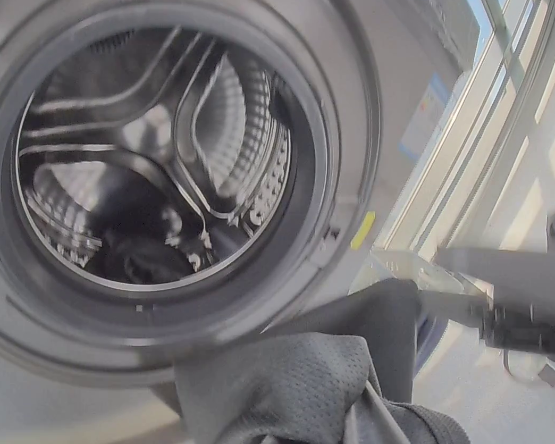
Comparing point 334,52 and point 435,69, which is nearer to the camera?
point 334,52

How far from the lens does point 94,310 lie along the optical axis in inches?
10.17

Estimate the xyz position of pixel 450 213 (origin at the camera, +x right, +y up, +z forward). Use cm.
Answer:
(132.1, 7.1, 186.1)

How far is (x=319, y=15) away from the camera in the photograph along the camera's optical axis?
203mm

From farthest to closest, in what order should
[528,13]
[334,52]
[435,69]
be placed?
[528,13] → [435,69] → [334,52]

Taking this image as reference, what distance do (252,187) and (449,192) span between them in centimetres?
183.9

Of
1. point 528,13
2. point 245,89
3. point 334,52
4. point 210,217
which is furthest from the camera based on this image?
point 528,13

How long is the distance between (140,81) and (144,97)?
0.026m

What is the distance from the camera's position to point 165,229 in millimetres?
564

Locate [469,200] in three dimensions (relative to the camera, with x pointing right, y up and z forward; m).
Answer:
(1.439, 0.175, 1.769)

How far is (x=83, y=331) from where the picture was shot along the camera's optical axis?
0.236 m

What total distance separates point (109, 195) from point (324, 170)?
39.8 cm

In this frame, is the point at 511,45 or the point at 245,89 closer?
the point at 245,89

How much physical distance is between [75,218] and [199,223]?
242mm

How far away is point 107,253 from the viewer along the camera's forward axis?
40.0 centimetres

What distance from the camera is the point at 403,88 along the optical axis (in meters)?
0.276

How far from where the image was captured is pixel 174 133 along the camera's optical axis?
461 mm

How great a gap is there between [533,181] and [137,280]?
2.610m

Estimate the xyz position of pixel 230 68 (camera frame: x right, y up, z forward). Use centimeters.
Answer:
(-9.4, 28.1, 47.7)

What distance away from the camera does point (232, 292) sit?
1.124 ft

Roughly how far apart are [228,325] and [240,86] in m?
0.424

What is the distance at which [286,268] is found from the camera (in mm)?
332

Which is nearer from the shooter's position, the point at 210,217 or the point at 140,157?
the point at 140,157
